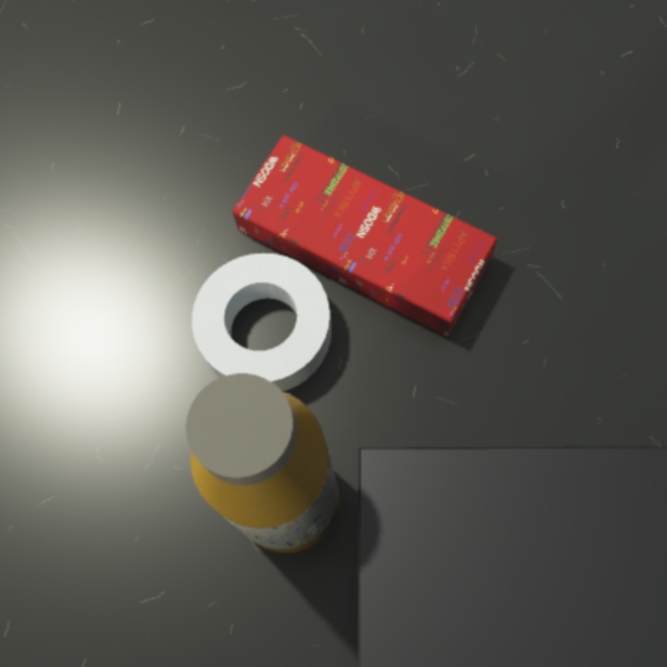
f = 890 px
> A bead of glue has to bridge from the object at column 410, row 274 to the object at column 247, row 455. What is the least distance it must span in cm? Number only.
7.5
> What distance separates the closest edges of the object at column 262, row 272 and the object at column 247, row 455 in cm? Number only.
2.5
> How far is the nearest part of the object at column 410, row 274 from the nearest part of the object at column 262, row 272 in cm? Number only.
0.7
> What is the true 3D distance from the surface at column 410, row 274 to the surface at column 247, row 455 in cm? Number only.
16.2
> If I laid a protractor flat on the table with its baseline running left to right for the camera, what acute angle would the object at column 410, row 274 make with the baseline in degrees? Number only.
30
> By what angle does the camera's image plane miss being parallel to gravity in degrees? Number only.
70
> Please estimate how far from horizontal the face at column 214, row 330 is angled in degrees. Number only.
0
